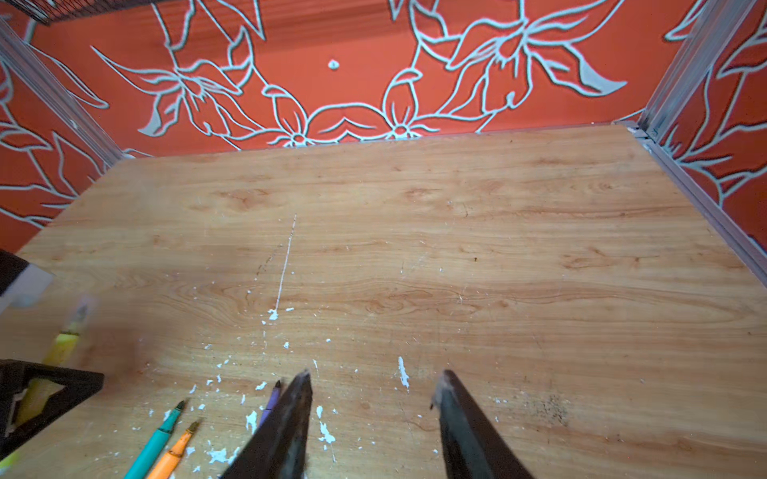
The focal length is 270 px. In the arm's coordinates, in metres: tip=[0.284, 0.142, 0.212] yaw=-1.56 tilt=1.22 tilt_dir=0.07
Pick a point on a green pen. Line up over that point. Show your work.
Green pen: at (153, 450)
Where the gripper would land: (412, 452)
Gap right in the image ≈ -0.248 m
Gap up in the image ≈ 0.008 m
Image right, in the arm's axes = (cos(yaw), sin(yaw)) = (cos(-1.56), sin(-1.56)) = (0.011, -1.000)
Image up, in the arm's axes = (-sin(yaw), cos(yaw)) = (1.000, 0.011)
Move = gap right × image right + gap up × image up = -0.248 × (0.011, -1.000) + 0.008 × (1.000, 0.011) = (0.005, 0.248) m
New position = tip + move = (0.284, 0.142) + (0.005, 0.248) = (0.289, 0.390) m
Length of the move = √(0.005² + 0.248²) = 0.248 m
Lined up already (within 0.02 m)? 0.248 ≥ 0.02, so no
